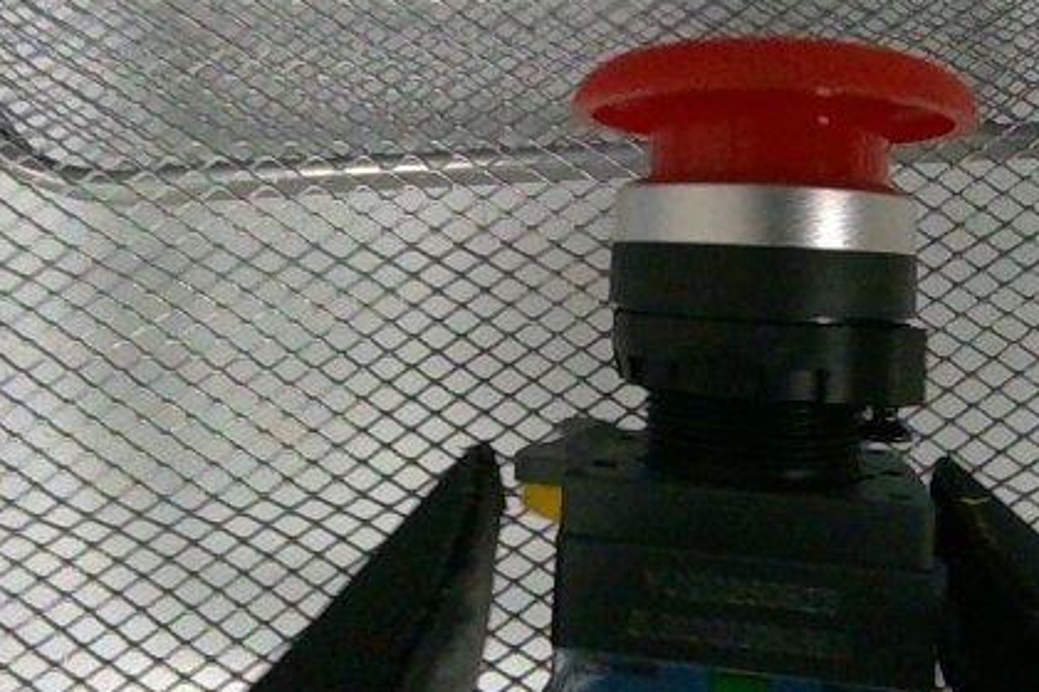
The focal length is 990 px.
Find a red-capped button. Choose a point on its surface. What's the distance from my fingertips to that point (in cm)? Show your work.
Where the fingertips would meet: at (694, 452), depth ≈ 10.2 cm
Red-capped button: at (782, 107), depth ≈ 9.6 cm
Forward = object depth − fingertip depth = 9.6 − 10.2 = -0.6 cm
Right of the fingertips ≈ 0.8 cm
Down from the fingertips ≈ -3.5 cm
Total distance = √(forward² + right² + down²) = √((-0.6)² + 0.8² + (-3.5)²) = 3.6 cm
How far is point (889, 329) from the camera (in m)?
0.094
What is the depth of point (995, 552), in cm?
8.8
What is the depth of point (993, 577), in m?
0.088
